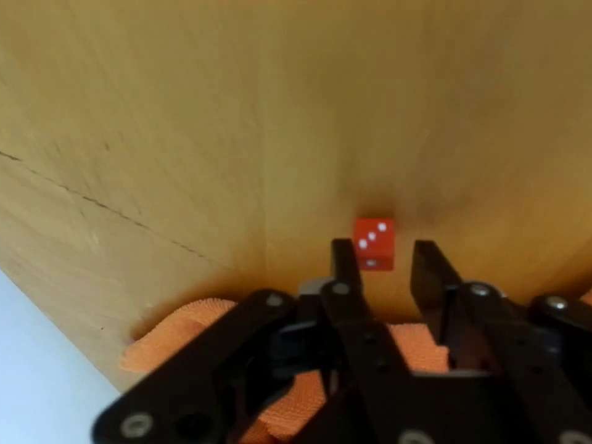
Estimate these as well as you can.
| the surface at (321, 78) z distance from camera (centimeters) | 13.0 |
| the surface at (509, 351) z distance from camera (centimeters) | 9.3 |
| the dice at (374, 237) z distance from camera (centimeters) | 16.7 |
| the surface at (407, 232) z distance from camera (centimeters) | 18.5 |
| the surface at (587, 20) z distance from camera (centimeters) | 10.9 |
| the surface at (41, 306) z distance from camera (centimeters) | 28.8 |
